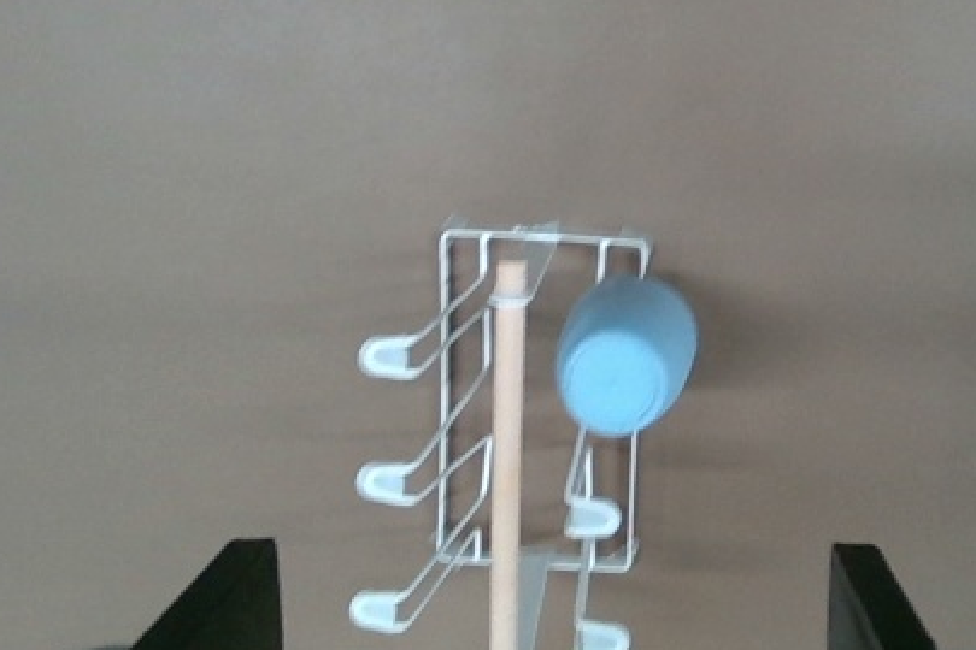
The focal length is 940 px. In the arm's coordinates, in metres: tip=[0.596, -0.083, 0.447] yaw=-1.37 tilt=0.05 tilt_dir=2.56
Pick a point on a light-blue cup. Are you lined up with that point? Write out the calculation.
Light-blue cup: at (630, 333)
Going straight down, the gripper lands at: (621, 257)
Offset right in the image ~ 0.008 m
Offset up in the image ~ -0.017 m
Image right, in the arm's axes = (cos(yaw), sin(yaw)) = (cos(-1.37), sin(-1.37)) = (0.199, -0.980)
Image up, in the arm's axes = (-sin(yaw), cos(yaw)) = (0.980, 0.199)
Move = offset right * image right + offset up * image up = 0.008 * (0.199, -0.980) + (-0.017) * (0.980, 0.199) = (-0.015, -0.011) m
Target = tip + move = (0.596, -0.083) + (-0.015, -0.011) = (0.581, -0.094) m
Length of the move = sqrt((-0.015)**2 + (-0.011)**2) = 0.019 m
Lined up (within 0.02 m)? 0.019 < 0.02, so yes
